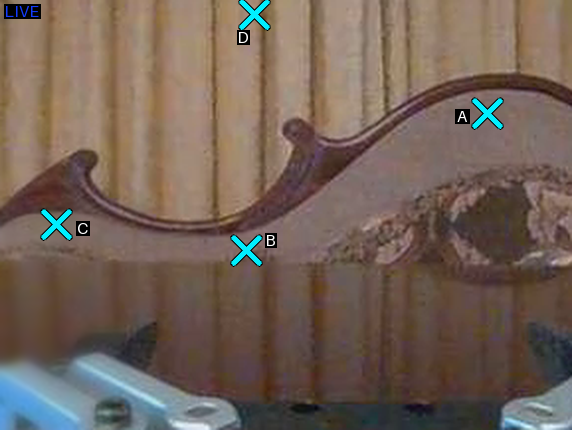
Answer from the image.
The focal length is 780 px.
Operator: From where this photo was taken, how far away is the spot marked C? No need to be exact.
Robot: approximately 2.0m
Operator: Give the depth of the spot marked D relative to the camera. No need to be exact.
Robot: approximately 2.4m
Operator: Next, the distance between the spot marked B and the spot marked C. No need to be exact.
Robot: approximately 0.5m
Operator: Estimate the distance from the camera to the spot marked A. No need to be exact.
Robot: approximately 1.9m
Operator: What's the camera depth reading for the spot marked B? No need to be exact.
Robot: approximately 1.9m
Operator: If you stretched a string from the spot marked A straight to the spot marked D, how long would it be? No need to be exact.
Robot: approximately 0.9m
